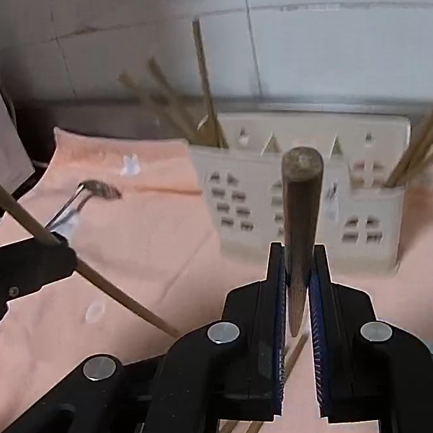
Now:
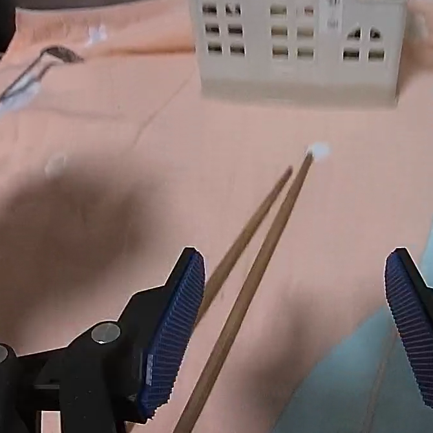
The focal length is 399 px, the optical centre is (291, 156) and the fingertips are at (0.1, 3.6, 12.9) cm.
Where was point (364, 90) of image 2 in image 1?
[363, 262]
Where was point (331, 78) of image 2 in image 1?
[333, 253]
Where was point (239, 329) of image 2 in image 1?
out of view
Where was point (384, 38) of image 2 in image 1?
[381, 223]
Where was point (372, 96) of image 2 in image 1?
[372, 266]
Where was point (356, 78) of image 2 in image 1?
[356, 253]
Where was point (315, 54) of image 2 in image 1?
[317, 236]
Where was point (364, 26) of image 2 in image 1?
[361, 215]
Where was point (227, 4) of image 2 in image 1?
[233, 192]
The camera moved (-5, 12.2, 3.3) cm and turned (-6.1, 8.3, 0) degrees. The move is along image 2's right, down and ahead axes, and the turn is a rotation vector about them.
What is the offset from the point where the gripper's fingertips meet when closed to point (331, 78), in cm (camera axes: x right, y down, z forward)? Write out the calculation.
Match in image 1: (333, 253)
Lens distortion: small
With the camera's turn undone = (333, 253) rotated by (6.1, -8.3, 0) degrees = (275, 209)
Shift in y = 209 − 78 = 131 px
Pixels from centre = 209 − 156 = 53 px
Depth = (focal length × move down − pixels from centre × move ahead) ÷ shift = (399 × 12.2 − 53 × 3.3) ÷ 131 = (4867.8 − 174.9) ÷ 131 = 4692.9 ÷ 131 = 35.8 cm
Right of the camera = (x − centre x) × depth ÷ focal length = (331 − 291) × 35.8 ÷ 399 = 3.6 cm
Down from the camera = (y − centre y) × depth ÷ focal length = (78 − 156) × 35.8 ÷ 399 = -7.0 cm
Offset = (right, down, depth) − fingertips = (3.6, -7.0, 35.8) − (0.1, 3.6, 12.9) = (3.5, -10.6, 22.9) cm
If I closed now, would that point be between the fingertips? no
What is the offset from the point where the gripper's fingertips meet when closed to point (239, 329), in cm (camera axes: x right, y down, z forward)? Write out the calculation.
Match in image 1: out of view, so can't triangulate
Depth ≈ 20.2 cm
Right of the camera ≈ -2.8 cm
Down from the camera ≈ 9.4 cm
Offset = (right, down, depth) − fingertips = (-2.8, 9.4, 20.2) − (0.1, 3.6, 12.9) = (-2.9, 5.8, 7.3) cm
If I closed now, would that point be between the fingertips? no
